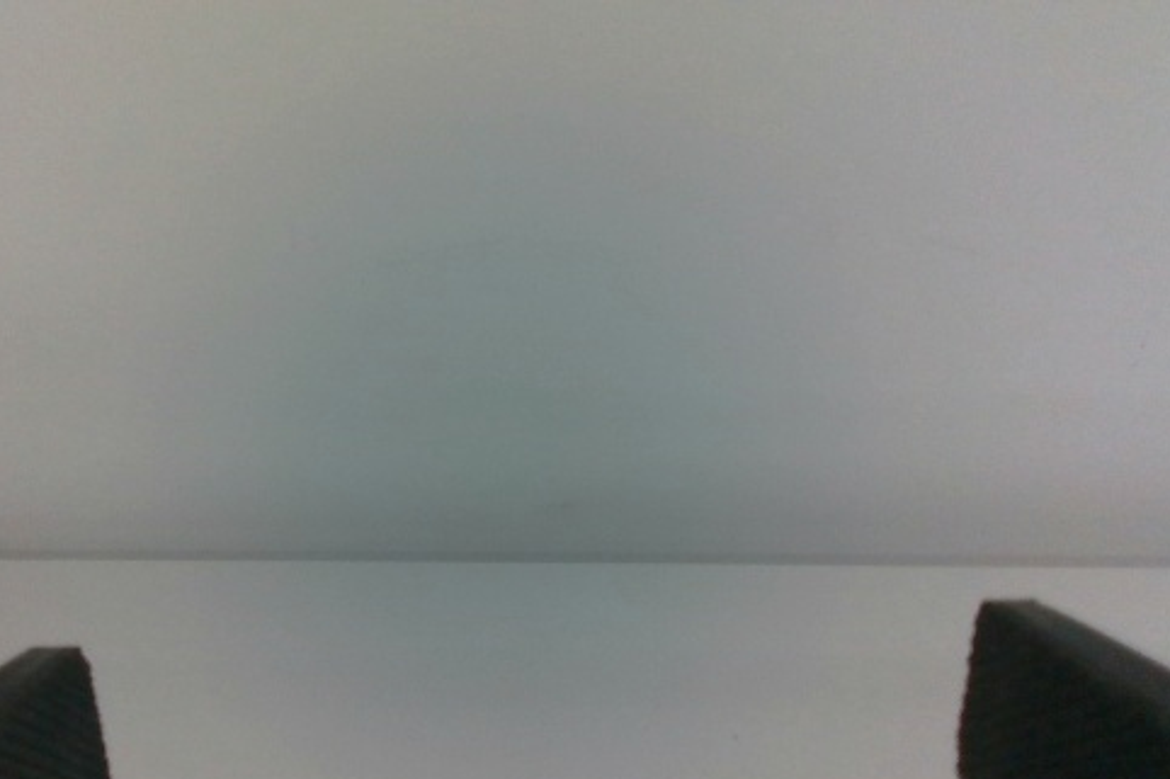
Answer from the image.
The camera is 0.279 metres above the tabletop.
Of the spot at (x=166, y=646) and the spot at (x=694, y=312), the spot at (x=694, y=312) is higher.
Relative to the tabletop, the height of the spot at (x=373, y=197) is 0.191 metres.
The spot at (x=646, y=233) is 0.174 metres above the tabletop.
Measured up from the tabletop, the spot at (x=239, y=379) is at 0.089 metres.
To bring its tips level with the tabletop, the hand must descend 0.210 metres.
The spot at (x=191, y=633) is 0.000 metres above the tabletop.
